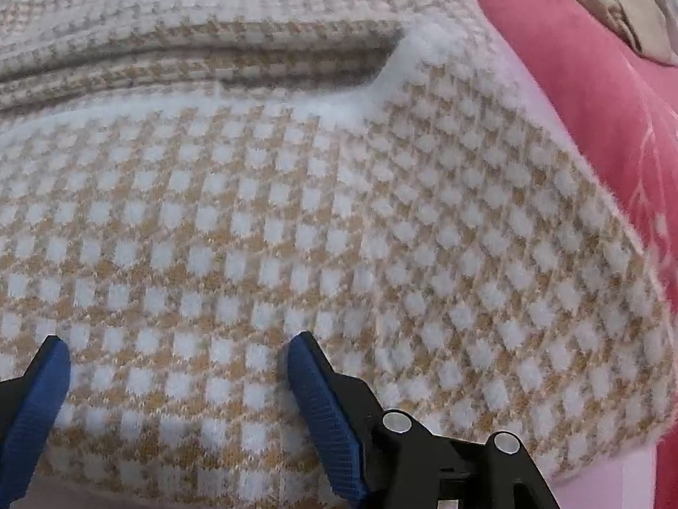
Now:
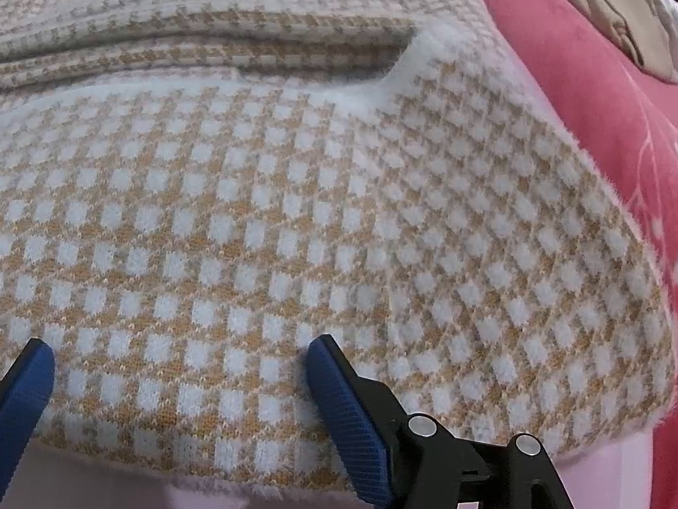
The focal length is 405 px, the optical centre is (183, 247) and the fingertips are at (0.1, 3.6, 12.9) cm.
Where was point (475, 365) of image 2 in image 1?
[466, 392]
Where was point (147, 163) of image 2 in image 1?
[124, 195]
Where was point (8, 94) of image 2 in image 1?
out of view
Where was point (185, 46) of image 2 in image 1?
[166, 62]
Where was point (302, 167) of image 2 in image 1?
[284, 189]
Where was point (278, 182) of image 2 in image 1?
[259, 207]
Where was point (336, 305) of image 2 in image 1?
[322, 332]
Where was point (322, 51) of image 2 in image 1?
[307, 58]
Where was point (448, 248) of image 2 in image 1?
[439, 266]
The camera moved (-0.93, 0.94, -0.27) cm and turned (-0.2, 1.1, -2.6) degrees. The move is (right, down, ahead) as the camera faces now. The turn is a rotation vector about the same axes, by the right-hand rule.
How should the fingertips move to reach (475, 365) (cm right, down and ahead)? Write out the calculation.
Same point in image 1: (466, 392)
Lens distortion: too large to triangulate
Depth by eye: about 9.3 cm
Right of the camera: about 8.7 cm
Down from the camera: about 3.5 cm
From the fingertips = (right, down, depth) - fingertips = (8.7, 3.5, 9.3) - (0.1, 3.6, 12.9) = (8.6, -0.1, -3.6) cm
Between the fingers? no
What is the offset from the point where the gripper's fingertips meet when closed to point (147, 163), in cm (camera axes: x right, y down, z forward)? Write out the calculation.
Same point in image 1: (124, 195)
Lens distortion: small
Corrected for the turn = (124, 195) rotated by (0.2, -1.1, 2.6) degrees = (118, 191)
Shift in x = 118 - 147 = -29 px
Pixels from centre = 118 - 183 = -65 px
Depth = (focal length * move right - pixels from centre * move ahead) / shift = (405 * (-0.93) - (-65) * (-0.27)) / (-29) = (-376.65 - 17.55) / (-29) = -394.2 / (-29) = 13.6 cm
Right of the camera = (x - centre x) * depth / focal length = (147 - 183) * 13.6 / 405 = -1.2 cm
Down from the camera = (y - centre y) * depth / focal length = (163 - 247) * 13.6 / 405 = -2.8 cm
From the fingertips = (right, down, depth) - fingertips = (-1.2, -2.8, 13.6) - (0.1, 3.6, 12.9) = (-1.3, -6.4, 0.7) cm
Between the fingers? no
